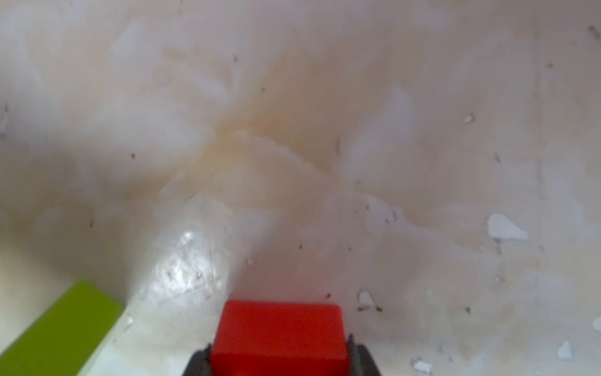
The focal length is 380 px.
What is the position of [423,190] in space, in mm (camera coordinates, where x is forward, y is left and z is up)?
(99, -30, 0)

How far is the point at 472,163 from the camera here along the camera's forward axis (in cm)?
9.7

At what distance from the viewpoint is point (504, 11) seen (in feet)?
0.29

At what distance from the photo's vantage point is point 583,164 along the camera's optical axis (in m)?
0.10

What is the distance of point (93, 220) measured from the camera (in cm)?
10.4

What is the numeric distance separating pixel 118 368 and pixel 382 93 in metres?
0.11

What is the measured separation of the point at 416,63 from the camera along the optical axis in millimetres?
91

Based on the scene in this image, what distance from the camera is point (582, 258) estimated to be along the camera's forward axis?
0.10 m

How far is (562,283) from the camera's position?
0.10m

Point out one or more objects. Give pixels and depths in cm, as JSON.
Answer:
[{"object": "red brick", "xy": [279, 331], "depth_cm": 9.5}]

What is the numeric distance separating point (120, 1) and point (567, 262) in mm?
127

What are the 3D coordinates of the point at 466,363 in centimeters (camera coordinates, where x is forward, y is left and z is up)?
(11.1, -4.4, -4.3)

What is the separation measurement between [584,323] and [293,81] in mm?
95

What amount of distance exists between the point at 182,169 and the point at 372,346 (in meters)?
0.07

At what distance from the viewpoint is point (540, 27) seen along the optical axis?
0.09 metres
